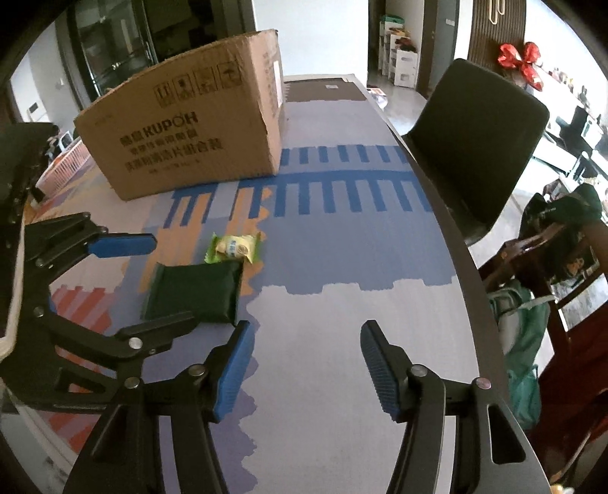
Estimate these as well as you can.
Q: How far into the scene is the brown cardboard box at pixel x=190, y=133, counting from the camera? Say it as you would aloud.
A: Seven inches
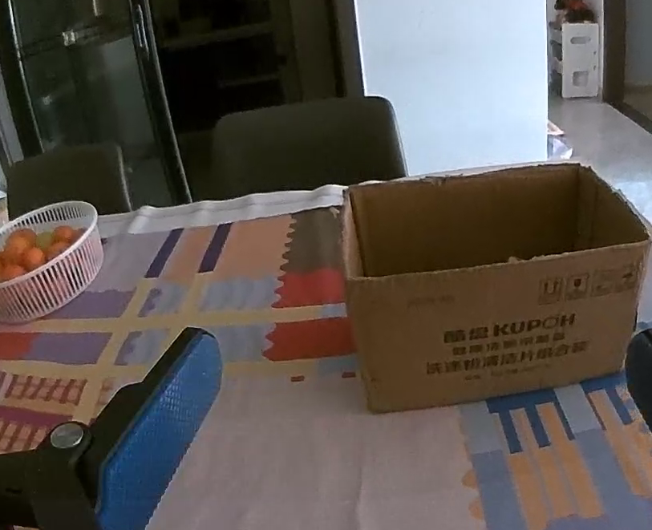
Q: How far into the scene is the open brown cardboard box at pixel x=495, y=289, counting from the camera? Say it as you would aloud.
A: Thirteen inches
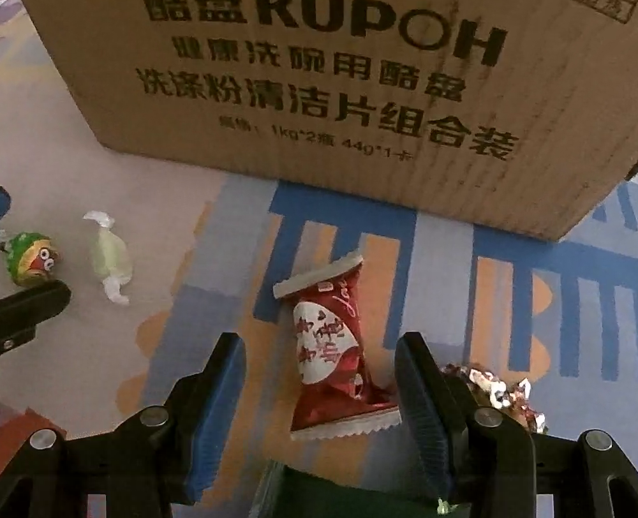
Q: How far into the scene is the cardboard box at pixel x=347, y=39, counting from the camera? Say it as you would aloud.
A: Four inches
